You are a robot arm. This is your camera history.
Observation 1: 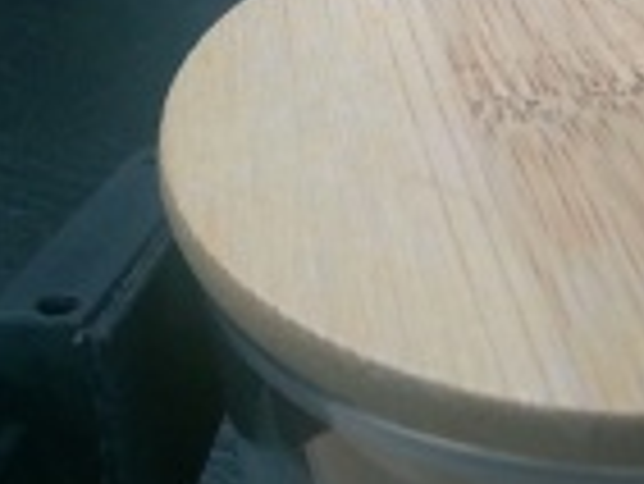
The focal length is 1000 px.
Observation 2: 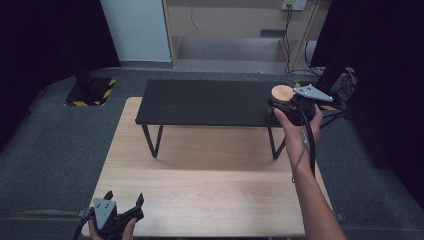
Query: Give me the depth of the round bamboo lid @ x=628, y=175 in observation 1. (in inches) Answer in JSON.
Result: {"value_in": 2.6}
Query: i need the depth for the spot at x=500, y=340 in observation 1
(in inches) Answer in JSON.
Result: {"value_in": 2.3}
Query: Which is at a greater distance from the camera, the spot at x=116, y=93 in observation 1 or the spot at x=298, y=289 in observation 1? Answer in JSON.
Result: {"value": "spot at x=116, y=93 in observation 1"}
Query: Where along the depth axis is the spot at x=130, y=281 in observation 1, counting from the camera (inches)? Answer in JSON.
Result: {"value_in": 3.0}
